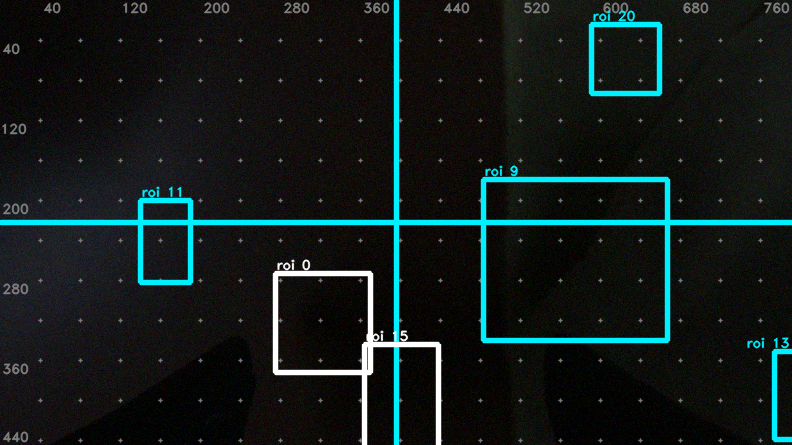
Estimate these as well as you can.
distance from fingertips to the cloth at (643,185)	98 millimetres
